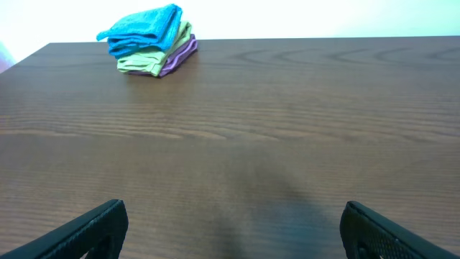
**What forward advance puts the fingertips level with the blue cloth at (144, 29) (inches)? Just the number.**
14.7

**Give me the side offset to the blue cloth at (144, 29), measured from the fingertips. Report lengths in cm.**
left 15.3

